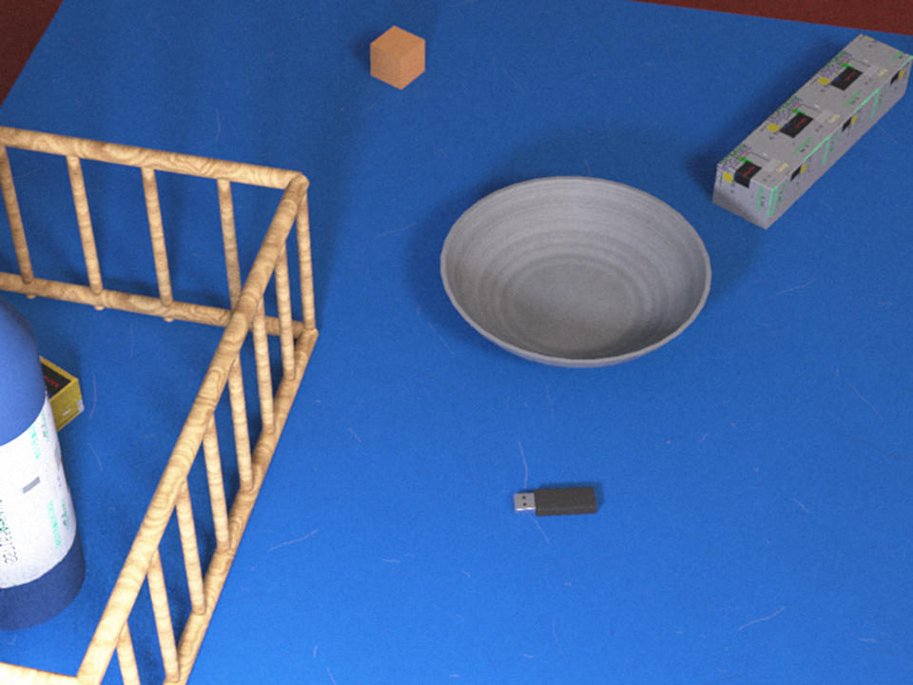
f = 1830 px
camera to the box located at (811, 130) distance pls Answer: 128 cm
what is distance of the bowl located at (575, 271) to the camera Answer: 122 cm
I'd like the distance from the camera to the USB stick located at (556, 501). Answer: 108 cm
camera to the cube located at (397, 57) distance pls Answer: 134 cm
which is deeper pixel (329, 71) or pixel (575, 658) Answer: pixel (329, 71)
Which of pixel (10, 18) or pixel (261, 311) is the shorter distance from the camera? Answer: pixel (261, 311)
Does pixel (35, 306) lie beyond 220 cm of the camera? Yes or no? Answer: no
